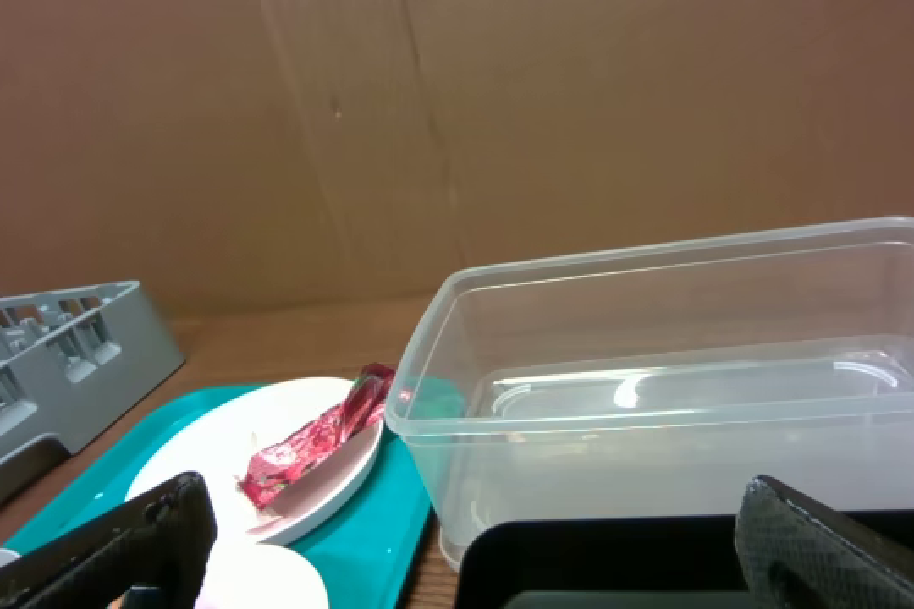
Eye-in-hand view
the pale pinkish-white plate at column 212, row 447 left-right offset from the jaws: Left by 21.4 cm
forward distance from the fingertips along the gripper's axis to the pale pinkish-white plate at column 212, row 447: 28.3 cm
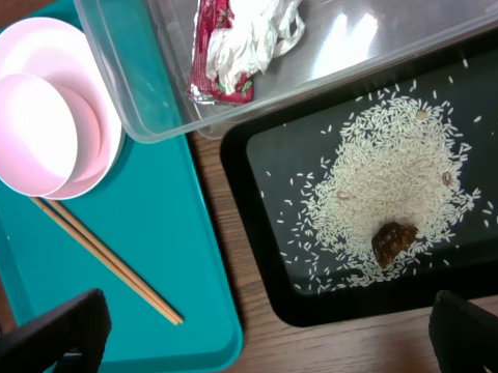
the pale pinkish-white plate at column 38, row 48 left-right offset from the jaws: Left by 24.8 cm
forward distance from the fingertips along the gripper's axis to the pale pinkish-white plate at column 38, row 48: 31.2 cm
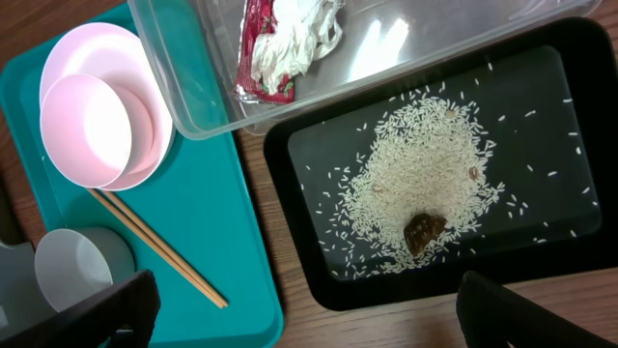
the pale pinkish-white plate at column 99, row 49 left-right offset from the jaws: Left by 24.2 cm
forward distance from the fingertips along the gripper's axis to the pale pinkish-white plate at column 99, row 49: 31.3 cm
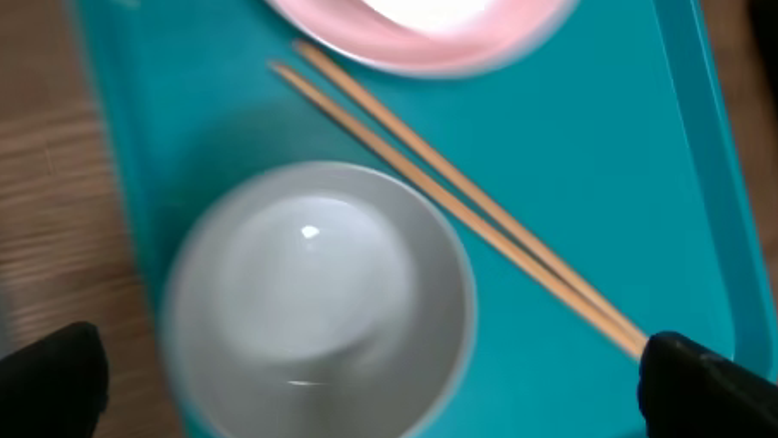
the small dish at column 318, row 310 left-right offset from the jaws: Left by 2.7 cm
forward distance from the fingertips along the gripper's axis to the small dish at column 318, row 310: 13.3 cm
